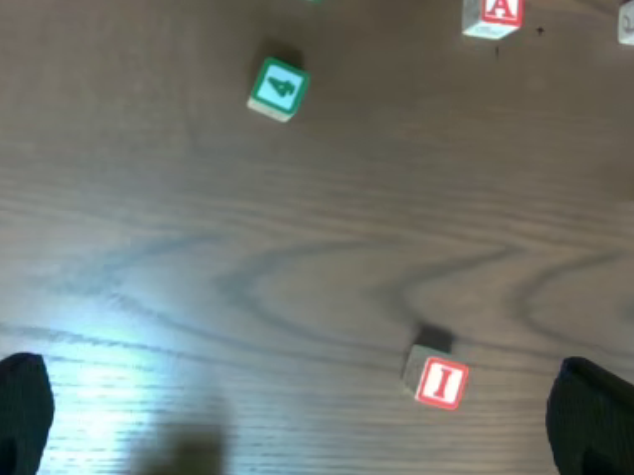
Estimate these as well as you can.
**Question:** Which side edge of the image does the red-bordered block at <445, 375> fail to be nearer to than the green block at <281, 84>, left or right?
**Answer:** Left.

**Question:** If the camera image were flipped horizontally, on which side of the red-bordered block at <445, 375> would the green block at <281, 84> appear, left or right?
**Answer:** Right.

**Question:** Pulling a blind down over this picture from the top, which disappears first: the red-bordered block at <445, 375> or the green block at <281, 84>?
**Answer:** The green block.

